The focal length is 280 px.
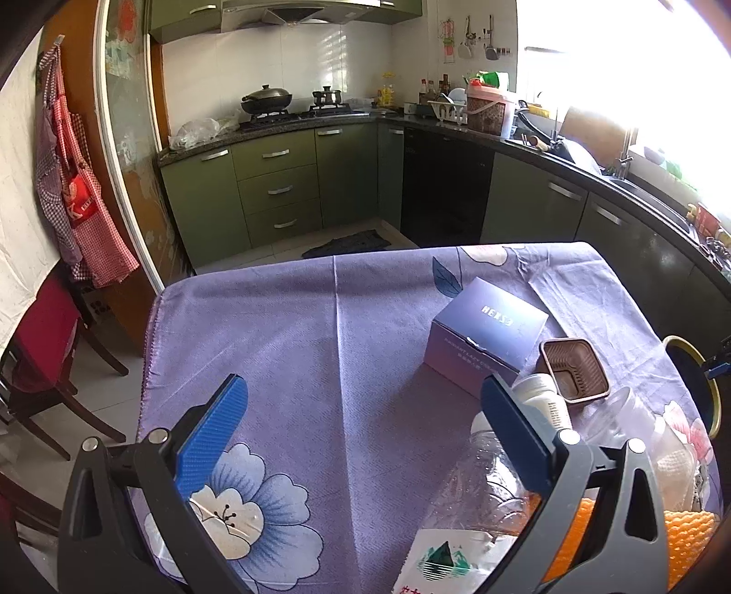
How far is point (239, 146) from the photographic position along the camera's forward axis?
1.233 m

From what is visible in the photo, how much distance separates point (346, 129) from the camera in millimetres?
1431

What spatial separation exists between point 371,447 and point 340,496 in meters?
0.045

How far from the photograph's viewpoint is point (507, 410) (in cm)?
8.5

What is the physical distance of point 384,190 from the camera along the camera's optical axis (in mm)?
1716

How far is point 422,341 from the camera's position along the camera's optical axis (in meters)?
0.266

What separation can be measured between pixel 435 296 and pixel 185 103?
6.676 feet

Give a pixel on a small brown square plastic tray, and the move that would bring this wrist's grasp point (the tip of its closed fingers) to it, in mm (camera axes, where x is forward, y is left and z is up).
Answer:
[575, 370], offset (83, -209, -36)

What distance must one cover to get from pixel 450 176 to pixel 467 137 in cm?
21.5

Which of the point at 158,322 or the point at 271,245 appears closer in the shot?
the point at 158,322

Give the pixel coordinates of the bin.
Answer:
[685, 344]

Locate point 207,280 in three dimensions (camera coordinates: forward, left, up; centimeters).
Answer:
(30.8, 19.3, 2.3)

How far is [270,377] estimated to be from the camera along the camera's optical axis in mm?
236

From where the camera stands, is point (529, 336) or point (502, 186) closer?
point (529, 336)

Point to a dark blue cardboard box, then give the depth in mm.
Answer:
(489, 331), 194 mm

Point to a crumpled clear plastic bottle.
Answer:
(484, 493)

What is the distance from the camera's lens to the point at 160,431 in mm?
64

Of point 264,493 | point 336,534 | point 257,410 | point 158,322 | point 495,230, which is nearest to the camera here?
point 336,534

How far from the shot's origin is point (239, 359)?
247 mm

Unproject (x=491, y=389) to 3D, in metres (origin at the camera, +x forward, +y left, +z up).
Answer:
(0.100, -0.051, -0.036)

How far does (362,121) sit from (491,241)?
1.042 metres
